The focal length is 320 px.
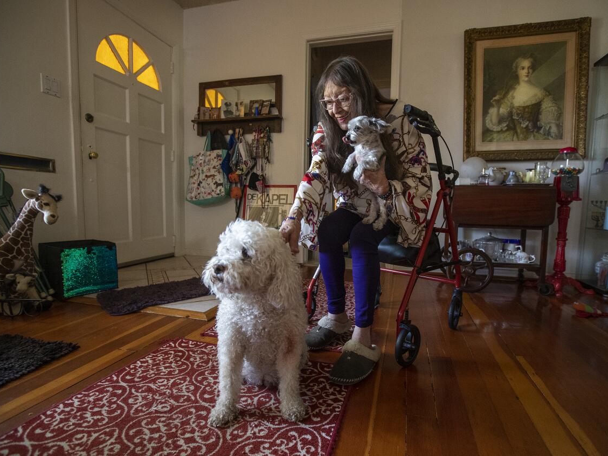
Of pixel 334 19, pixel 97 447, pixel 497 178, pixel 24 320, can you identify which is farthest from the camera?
pixel 334 19

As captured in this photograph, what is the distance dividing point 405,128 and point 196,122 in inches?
116

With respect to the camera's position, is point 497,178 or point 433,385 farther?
point 497,178

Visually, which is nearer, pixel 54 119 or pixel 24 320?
pixel 24 320

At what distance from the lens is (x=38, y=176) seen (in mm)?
2174

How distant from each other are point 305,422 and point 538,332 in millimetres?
1386

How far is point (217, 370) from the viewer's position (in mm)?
1174

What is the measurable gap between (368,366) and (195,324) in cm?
95

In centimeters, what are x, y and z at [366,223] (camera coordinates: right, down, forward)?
(23, -2, 121)

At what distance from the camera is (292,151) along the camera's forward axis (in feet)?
11.0

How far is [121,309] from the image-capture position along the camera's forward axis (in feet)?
5.88

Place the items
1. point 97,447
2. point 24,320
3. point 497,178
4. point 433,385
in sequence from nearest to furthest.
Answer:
point 97,447 < point 433,385 < point 24,320 < point 497,178

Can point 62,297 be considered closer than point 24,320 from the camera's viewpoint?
No

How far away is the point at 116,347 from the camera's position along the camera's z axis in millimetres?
1358

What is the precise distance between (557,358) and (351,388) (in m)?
0.93

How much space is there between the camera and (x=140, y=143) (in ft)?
10.3

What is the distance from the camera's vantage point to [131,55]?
2965mm

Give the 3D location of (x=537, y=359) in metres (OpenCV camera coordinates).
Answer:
(0.96, 0.54, 1.34)

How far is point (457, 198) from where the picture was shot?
8.41 ft

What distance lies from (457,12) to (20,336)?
153 inches

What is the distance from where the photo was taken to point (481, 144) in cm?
288

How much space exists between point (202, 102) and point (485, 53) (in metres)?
2.82

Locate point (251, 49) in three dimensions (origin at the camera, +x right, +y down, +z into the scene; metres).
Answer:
(-0.56, -1.91, 3.43)
